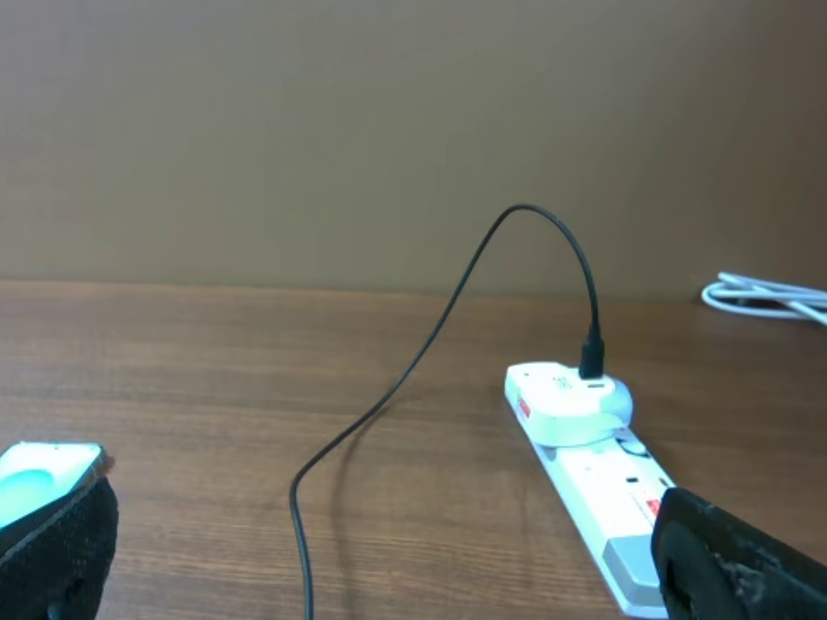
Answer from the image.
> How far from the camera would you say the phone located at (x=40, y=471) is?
35.7 centimetres
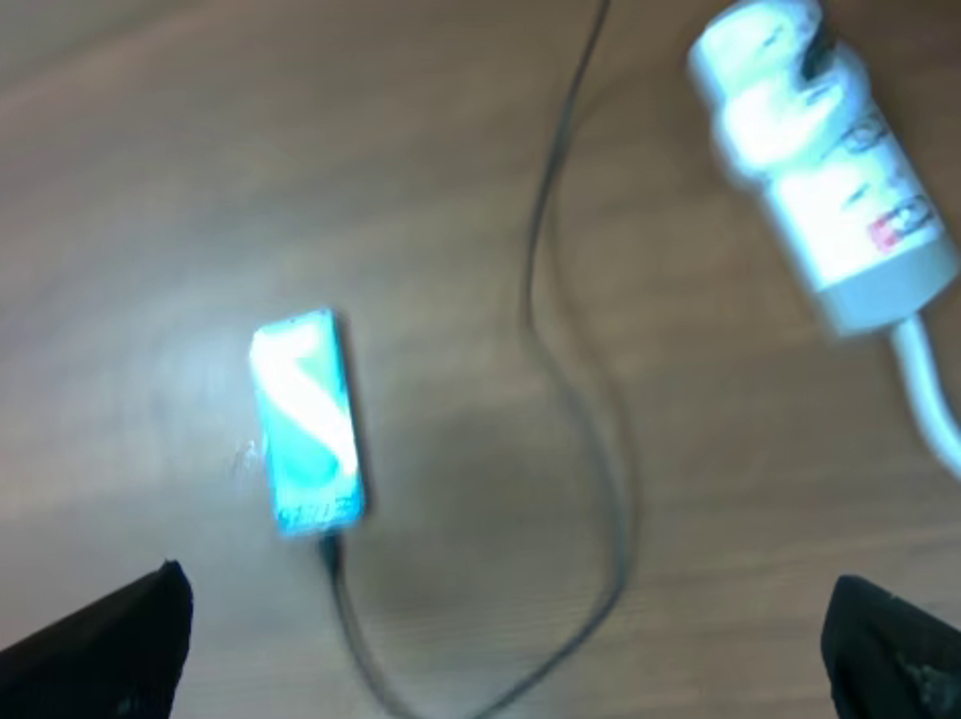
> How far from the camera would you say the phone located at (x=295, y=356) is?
47.4 centimetres
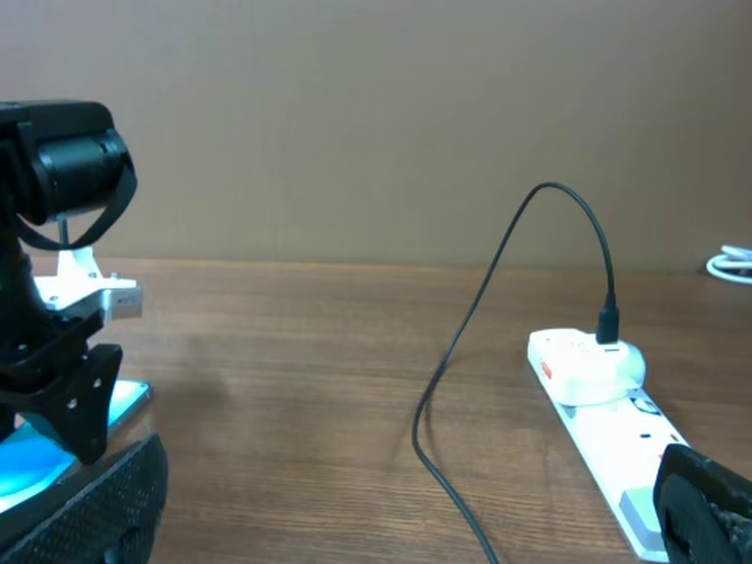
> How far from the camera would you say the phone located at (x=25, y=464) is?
32.5 centimetres
